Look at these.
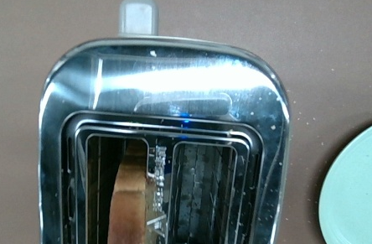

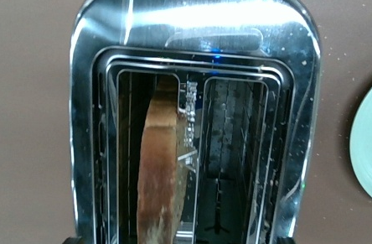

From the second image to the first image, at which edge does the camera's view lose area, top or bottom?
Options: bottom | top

bottom

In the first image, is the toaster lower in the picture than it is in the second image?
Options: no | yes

yes

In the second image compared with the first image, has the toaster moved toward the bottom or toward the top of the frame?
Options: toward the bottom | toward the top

toward the top

